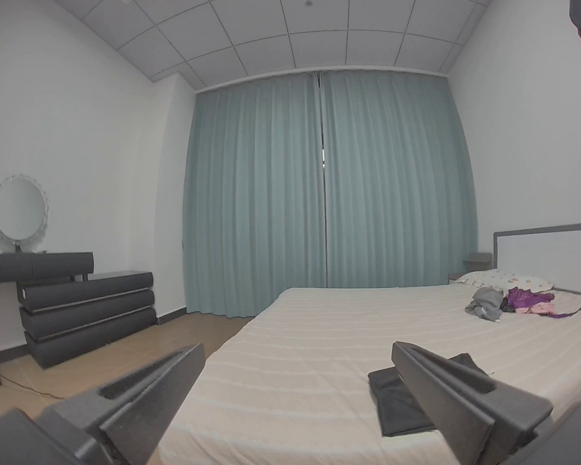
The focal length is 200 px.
Work out how far the surface at [391, 260] is from the surface at [229, 291]. [feet] Tell me briefly. Answer: Straight-line distance, the surface at [391, 260] to the surface at [229, 291]: 5.7ft.
How far is the surface at [326, 140] from me, looking through this camera (feet)? Use a full sentence. Answer: Relative to the camera, the surface at [326, 140] sits at a depth of 6.8ft.
How far apart are the surface at [220, 208] and the surface at [405, 195] in real space, point to point (feet)? Use a full sentence. Answer: The Euclidean distance from the surface at [220, 208] to the surface at [405, 195] measures 6.4ft.
How much distance separates the camera from the surface at [405, 195] (feet)? Use a full sentence. Answer: Seen from the camera, the surface at [405, 195] lies at a depth of 6.2ft.
Work out how far the surface at [326, 140] is from the surface at [219, 67]. [feet] Use a full sentence. Answer: The surface at [326, 140] and the surface at [219, 67] sit about 5.3ft from each other.
I'd like the distance from the camera to the surface at [219, 67]. [feet] Use a full sentence. Answer: The range from the camera to the surface at [219, 67] is 6.7ft.
